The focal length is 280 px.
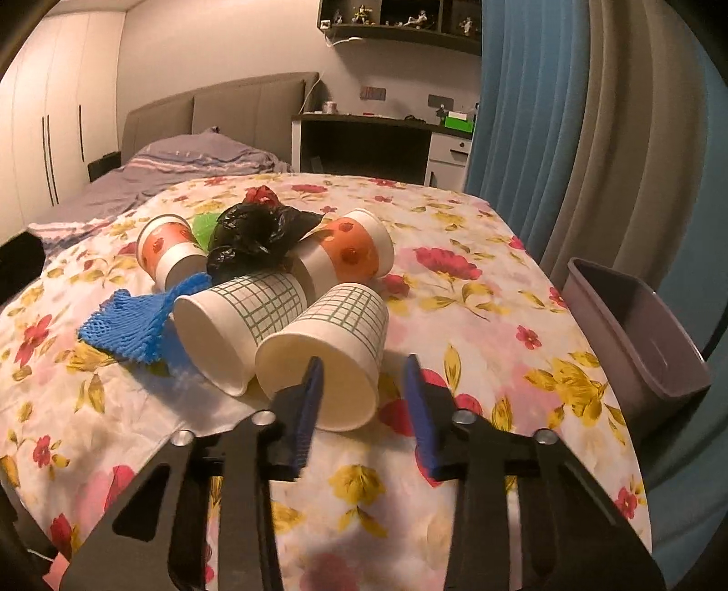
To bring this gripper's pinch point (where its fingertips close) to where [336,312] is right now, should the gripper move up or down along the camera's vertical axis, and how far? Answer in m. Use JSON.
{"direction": "up", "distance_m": 0.029}

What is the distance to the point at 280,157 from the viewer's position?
5.054 ft

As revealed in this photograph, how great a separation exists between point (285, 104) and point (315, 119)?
42.1cm

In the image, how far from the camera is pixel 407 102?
1574 millimetres

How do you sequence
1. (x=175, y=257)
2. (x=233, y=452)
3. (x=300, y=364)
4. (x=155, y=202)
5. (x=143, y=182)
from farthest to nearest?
(x=143, y=182) > (x=155, y=202) > (x=175, y=257) > (x=300, y=364) > (x=233, y=452)

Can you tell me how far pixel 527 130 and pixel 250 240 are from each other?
879mm

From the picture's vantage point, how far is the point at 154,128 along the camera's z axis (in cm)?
148.1

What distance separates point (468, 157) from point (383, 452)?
1.441 m

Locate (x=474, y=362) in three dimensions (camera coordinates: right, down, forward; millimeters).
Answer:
(89, 51, 207)

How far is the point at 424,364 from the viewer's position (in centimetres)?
20.4

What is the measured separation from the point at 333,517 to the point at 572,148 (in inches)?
27.85

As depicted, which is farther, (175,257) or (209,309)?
(175,257)

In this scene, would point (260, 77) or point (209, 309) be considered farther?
point (260, 77)

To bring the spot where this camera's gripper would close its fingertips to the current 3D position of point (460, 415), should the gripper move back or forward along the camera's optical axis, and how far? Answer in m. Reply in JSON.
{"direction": "back", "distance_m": 0.054}

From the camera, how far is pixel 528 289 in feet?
1.000

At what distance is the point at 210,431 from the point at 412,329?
0.570 feet

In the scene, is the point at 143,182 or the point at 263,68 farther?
the point at 263,68

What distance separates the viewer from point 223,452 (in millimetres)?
64

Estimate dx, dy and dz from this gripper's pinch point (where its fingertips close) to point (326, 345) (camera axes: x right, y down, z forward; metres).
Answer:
(-0.018, -0.015, -0.005)

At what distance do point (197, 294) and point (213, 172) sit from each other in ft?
4.654

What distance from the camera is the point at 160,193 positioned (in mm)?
535

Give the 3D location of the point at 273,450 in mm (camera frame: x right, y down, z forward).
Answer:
(-25, 42, 67)

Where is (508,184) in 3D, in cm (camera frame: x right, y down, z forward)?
(49.3, -38.2, 80.3)

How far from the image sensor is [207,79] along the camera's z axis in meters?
1.453

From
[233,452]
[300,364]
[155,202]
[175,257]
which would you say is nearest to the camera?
[233,452]

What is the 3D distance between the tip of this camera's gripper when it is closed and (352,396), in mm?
15

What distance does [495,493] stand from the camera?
4.6cm
